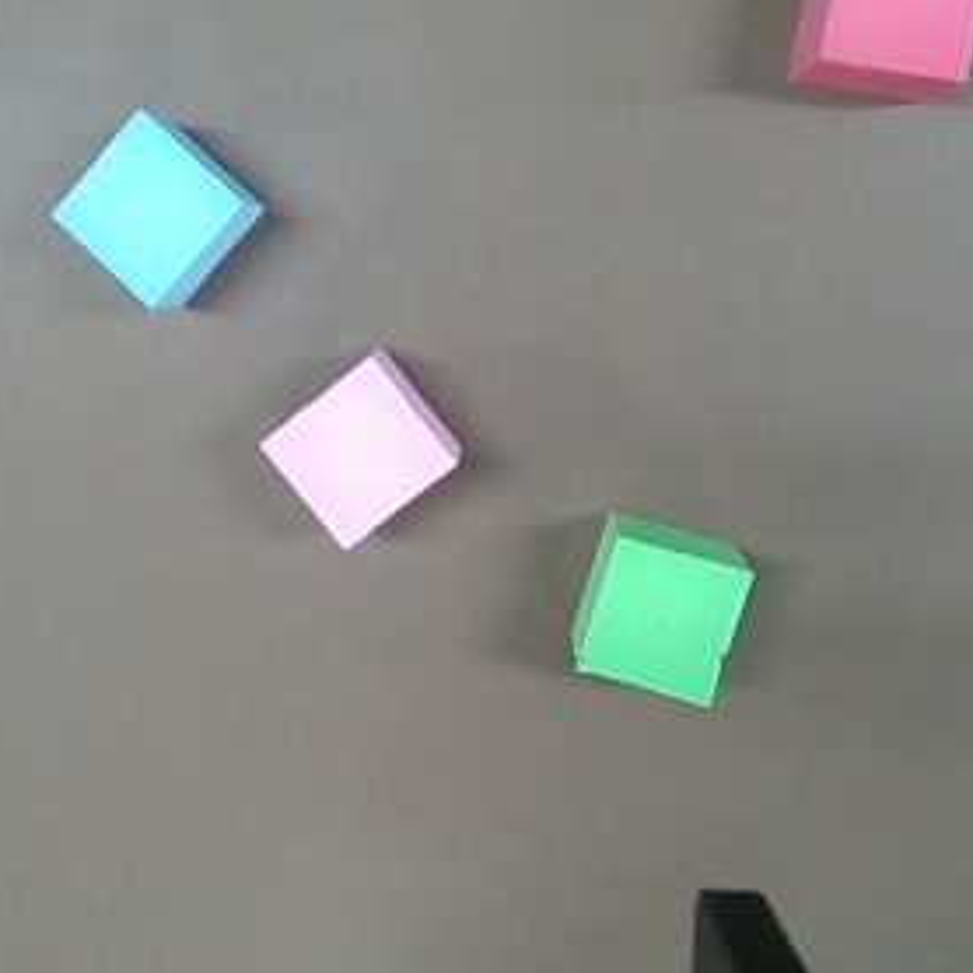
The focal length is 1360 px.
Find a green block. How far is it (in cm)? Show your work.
Pixel: (666, 589)
Edge pixels: (637, 682), (685, 532)
Size in pixels = √((685 − 637)² + (682 − 532)²) = 157 px
Real size ≈ 6.8 cm
Depth = focal length × real size ÷ size in pixels = 1360 × 6.8 ÷ 157 = 58.9 cm
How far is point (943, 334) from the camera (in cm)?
61.1
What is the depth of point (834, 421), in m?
0.62
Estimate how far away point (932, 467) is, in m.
0.62
